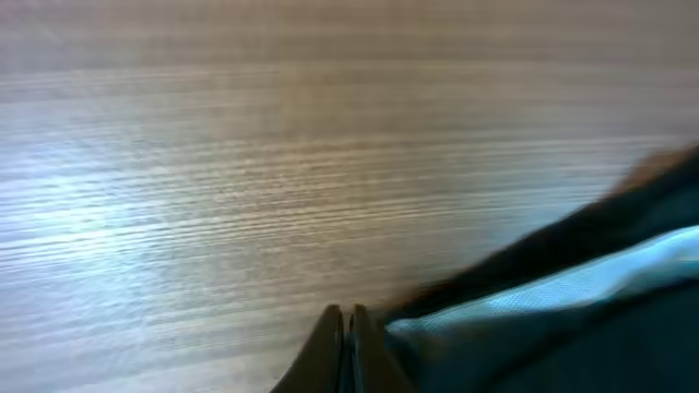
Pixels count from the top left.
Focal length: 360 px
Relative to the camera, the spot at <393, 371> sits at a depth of 0.06 m.
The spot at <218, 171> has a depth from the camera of 0.17 m.
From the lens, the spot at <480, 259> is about 0.18 m away.
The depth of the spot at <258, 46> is 0.17 m.
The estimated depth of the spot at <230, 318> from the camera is 0.16 m.
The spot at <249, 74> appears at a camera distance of 0.17 m.
